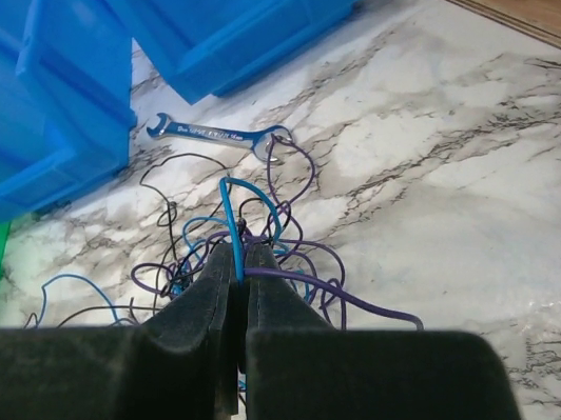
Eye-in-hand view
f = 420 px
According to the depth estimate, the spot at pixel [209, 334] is 7 centimetres from the camera.
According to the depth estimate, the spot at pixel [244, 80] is 33 centimetres from the camera.
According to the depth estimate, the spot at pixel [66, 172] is 33 centimetres from the camera.
